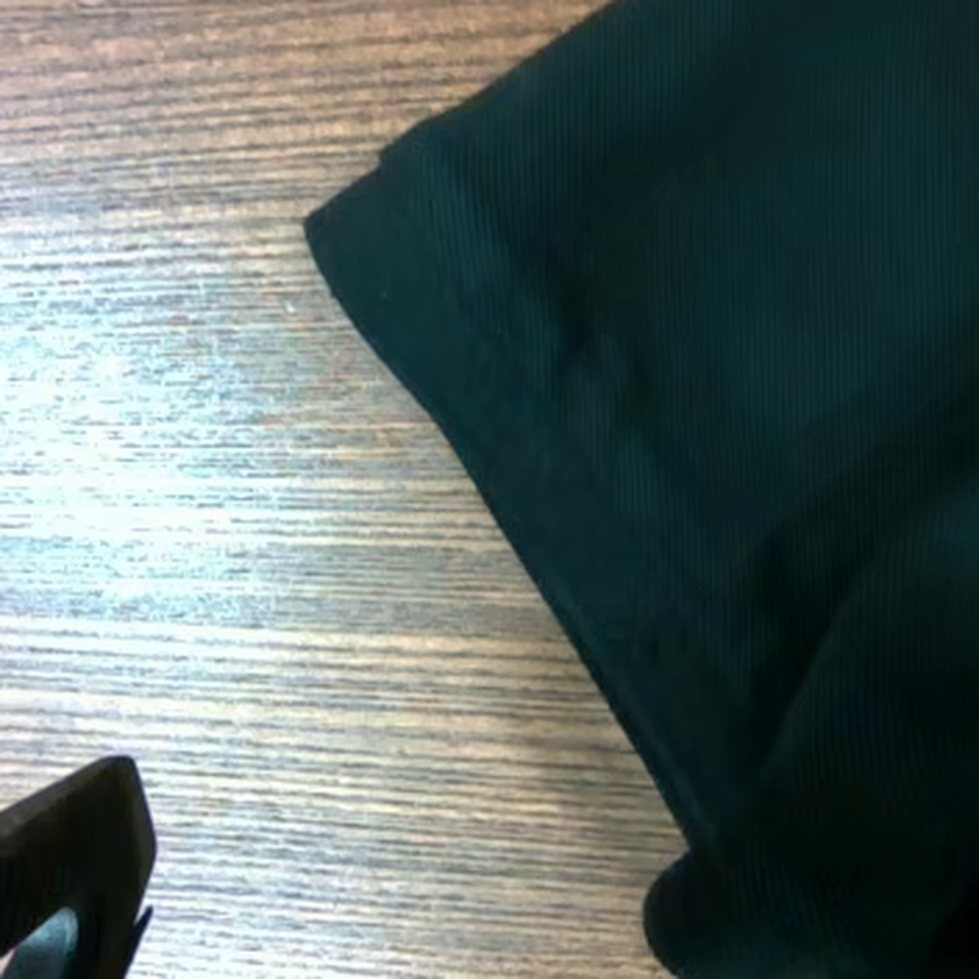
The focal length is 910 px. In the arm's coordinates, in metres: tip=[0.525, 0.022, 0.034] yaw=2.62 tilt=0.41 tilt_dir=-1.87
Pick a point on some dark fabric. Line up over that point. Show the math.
Dark fabric: at (921, 301)
Going straight down, the gripper lands at: (624, 701)
Gap right in the picture ≈ 0.041 m
Gap up in the picture ≈ 0.058 m
Picture right, in the arm's axes = (cos(yaw), sin(yaw)) = (cos(2.62), sin(2.62)) = (-0.867, 0.498)
Picture up, in the arm's axes = (-sin(yaw), cos(yaw)) = (-0.498, -0.867)
Move = gap right * picture right + gap up * picture up = 0.041 * (-0.867, 0.498) + 0.058 * (-0.498, -0.867) = (-0.064, -0.030) m
New position = tip + move = (0.525, 0.022) + (-0.064, -0.030) = (0.461, -0.008) m
Length of the move = sqrt((-0.064)^2 + (-0.030)^2) = 0.071 m
Already lined up (within 0.02 m)? 0.071 >= 0.02, so no
